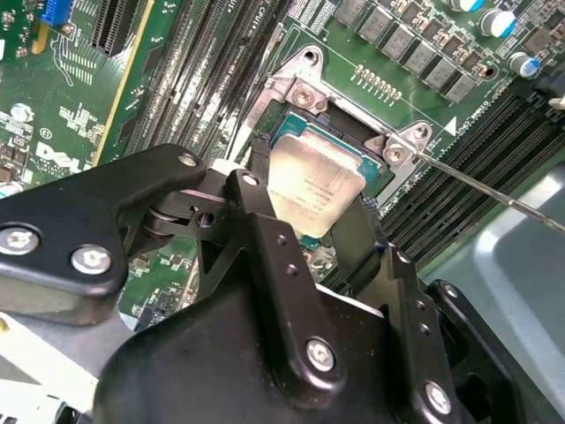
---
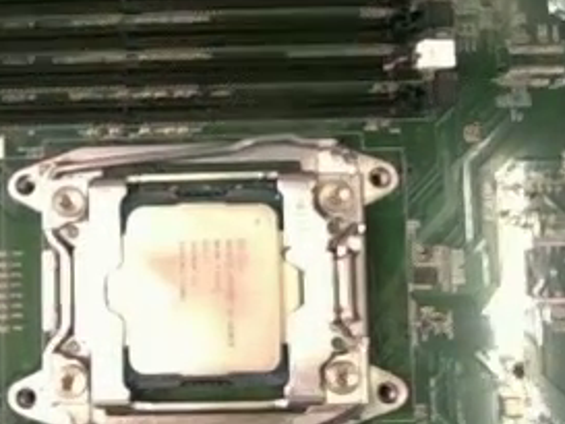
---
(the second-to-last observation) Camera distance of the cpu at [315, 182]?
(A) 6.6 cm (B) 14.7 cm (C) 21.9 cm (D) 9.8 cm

B

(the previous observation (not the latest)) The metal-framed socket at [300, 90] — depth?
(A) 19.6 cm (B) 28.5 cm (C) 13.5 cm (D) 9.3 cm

C

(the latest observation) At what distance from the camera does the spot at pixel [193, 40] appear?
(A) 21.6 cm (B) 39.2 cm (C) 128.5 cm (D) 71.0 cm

A

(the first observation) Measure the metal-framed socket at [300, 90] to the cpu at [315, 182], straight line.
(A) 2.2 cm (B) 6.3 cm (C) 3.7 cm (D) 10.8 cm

C

